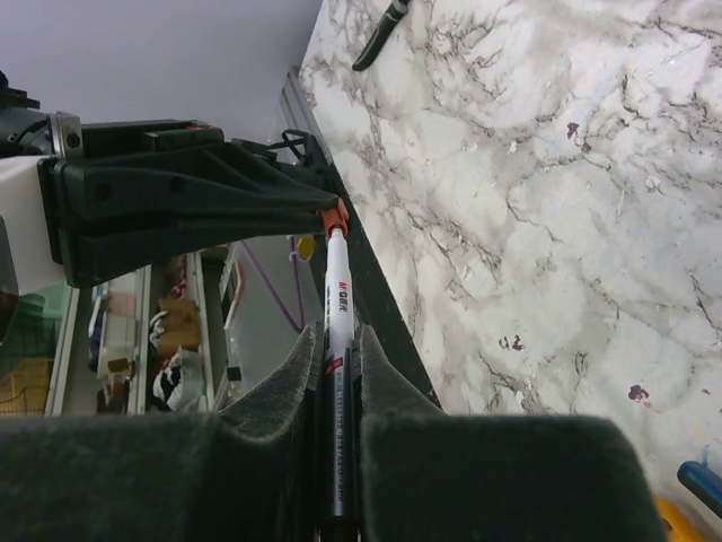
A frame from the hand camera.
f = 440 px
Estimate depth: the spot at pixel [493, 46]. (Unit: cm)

32.4 cm.

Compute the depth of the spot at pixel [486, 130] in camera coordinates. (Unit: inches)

12.8 in.

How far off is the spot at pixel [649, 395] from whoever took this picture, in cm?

21.3 cm.

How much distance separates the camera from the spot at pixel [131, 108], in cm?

71.3 cm.

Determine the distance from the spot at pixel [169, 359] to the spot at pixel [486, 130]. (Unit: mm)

2264 mm.

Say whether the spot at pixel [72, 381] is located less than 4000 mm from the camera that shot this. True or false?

True.

